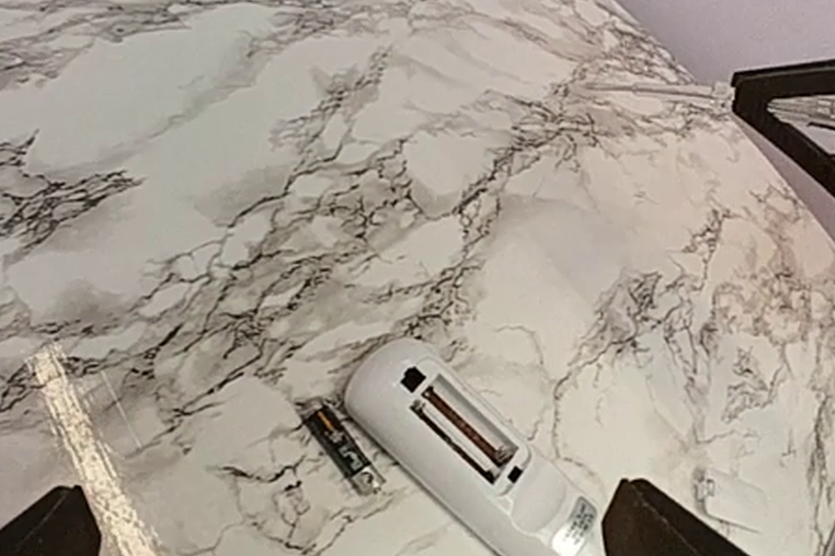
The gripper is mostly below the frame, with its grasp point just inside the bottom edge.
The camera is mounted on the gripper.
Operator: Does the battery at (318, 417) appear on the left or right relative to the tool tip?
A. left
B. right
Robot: A. left
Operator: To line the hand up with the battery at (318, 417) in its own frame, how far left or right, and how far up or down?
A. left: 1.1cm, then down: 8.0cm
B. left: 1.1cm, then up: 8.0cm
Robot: A. left: 1.1cm, then down: 8.0cm
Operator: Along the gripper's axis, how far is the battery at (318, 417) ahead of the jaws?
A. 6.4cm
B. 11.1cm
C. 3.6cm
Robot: B. 11.1cm
